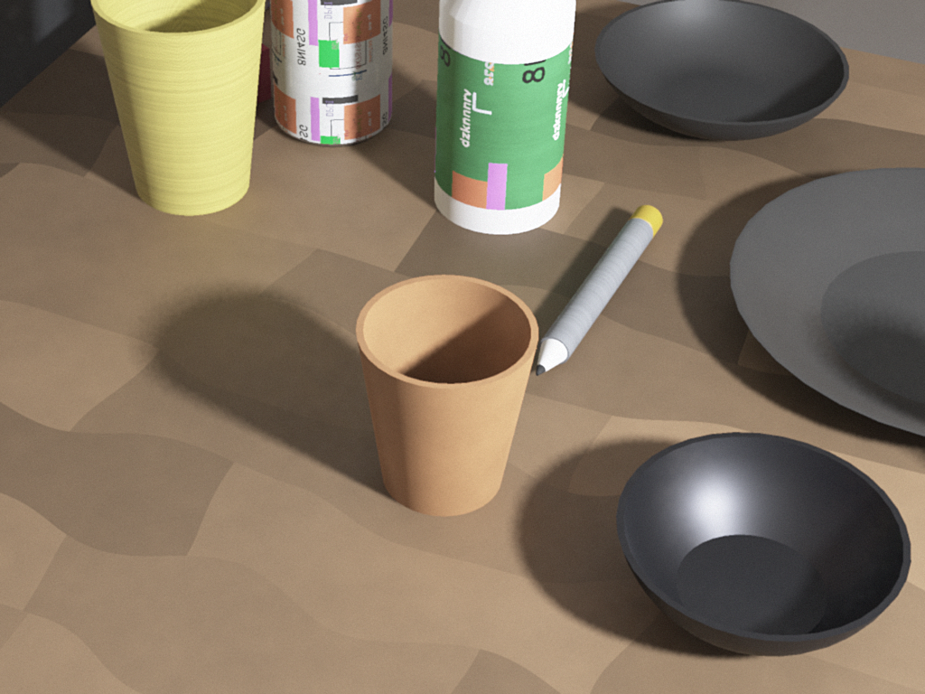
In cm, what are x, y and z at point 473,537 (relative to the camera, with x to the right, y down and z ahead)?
(0.5, 8.0, 74.5)

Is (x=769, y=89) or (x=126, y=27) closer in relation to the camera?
(x=126, y=27)

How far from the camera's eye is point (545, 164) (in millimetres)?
901

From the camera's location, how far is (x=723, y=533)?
0.745 m

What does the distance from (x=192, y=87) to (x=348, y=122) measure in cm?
12.2

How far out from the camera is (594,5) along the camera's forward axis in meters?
1.115

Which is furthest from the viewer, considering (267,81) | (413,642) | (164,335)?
(267,81)

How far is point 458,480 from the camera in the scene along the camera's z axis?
73.7 cm

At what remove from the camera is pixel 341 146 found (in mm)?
976

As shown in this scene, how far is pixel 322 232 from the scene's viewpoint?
2.996 ft

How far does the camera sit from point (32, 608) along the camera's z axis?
70.6 cm

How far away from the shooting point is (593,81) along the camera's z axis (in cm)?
104.2

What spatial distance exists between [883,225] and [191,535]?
40.4cm

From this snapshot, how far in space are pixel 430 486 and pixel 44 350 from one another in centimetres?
21.3

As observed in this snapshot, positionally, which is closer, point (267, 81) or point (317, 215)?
point (317, 215)

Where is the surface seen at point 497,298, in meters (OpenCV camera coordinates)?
(0.015, -0.021, 0.747)

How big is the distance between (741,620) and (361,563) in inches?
6.18
